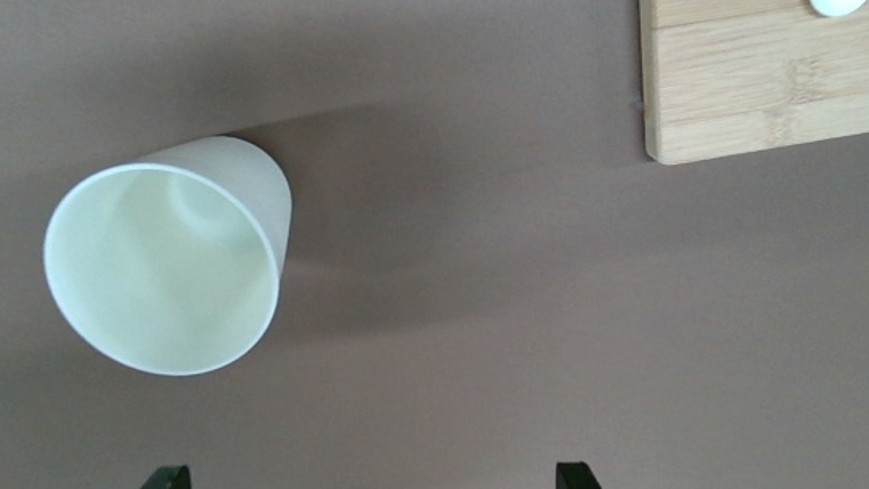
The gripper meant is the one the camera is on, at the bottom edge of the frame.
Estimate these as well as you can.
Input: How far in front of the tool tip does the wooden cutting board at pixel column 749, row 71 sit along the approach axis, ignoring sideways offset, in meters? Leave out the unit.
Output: 0.088
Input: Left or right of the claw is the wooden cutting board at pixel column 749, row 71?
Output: right
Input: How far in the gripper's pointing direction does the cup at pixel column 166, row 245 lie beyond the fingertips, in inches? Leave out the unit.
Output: 4.1
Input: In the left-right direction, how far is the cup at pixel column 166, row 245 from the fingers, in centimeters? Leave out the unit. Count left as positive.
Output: 9.3
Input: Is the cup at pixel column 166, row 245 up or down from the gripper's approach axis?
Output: up
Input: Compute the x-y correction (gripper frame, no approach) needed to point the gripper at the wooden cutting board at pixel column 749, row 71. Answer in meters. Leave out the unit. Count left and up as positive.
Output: [-0.142, 0.119]
